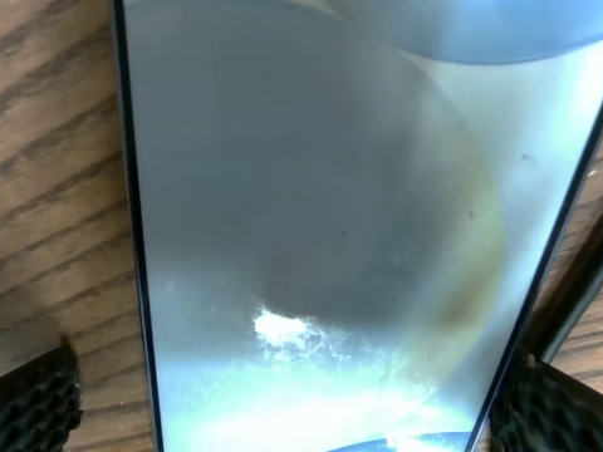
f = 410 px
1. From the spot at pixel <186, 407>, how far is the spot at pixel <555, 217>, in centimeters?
8.8 centimeters
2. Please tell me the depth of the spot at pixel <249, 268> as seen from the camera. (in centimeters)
7.9 centimeters
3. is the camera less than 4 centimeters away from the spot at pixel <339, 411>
No
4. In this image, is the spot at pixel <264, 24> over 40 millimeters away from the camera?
Yes
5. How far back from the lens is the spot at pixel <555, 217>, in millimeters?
81 millimeters
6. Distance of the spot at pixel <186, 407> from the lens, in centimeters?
9.3 centimeters
